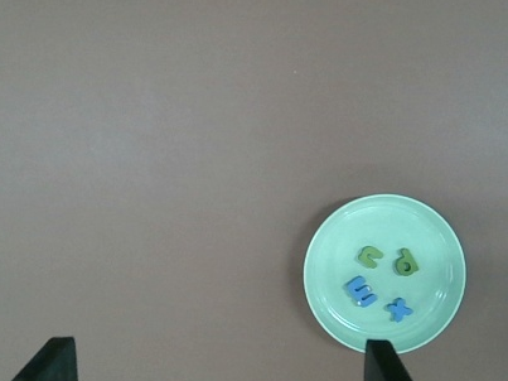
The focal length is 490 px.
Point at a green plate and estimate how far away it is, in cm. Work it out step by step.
Pixel: (391, 223)
Opposite edges: (304, 273), (464, 273)
Span in the image = 464 - 304 = 160 px
Physical span ~ 19.7 cm
Depth = focal length * physical span / span in the image = 490 * 19.7 / 160 = 60.3 cm
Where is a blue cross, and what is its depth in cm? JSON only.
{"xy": [396, 308], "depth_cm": 61.6}
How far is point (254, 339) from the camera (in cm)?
63.1
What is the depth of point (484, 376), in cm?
62.6
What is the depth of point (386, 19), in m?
0.62
